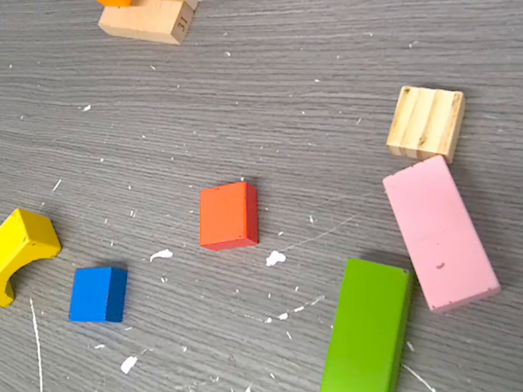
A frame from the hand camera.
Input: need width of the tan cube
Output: 0.030 m
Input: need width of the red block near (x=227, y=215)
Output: 0.033 m
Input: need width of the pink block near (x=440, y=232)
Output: 0.029 m
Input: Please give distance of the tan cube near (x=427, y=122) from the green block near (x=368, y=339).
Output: 0.097 m
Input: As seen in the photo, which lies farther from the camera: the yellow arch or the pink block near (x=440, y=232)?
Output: the yellow arch
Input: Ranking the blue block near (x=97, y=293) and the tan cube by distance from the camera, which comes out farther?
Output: the blue block
